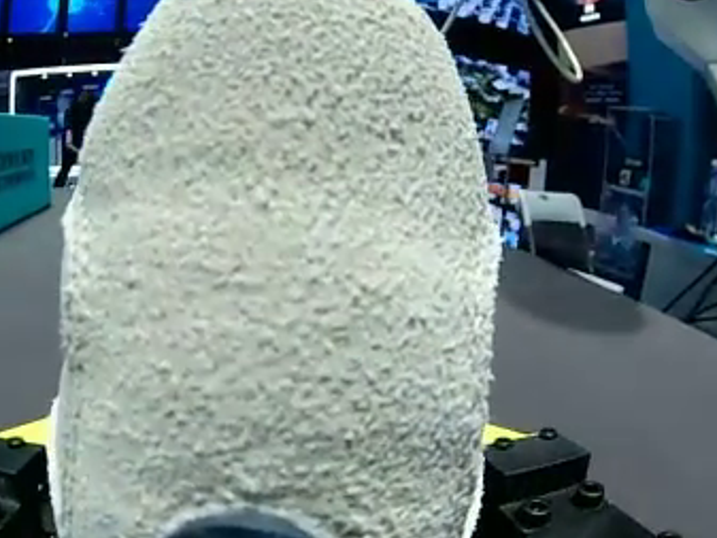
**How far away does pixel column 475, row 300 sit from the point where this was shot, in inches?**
2.3 inches

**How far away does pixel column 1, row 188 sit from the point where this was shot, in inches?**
15.3 inches

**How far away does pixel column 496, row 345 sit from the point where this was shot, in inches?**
10.1 inches

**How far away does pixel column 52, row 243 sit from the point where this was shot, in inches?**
14.9 inches

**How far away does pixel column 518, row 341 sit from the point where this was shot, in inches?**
10.5 inches

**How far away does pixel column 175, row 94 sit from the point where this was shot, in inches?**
1.9 inches

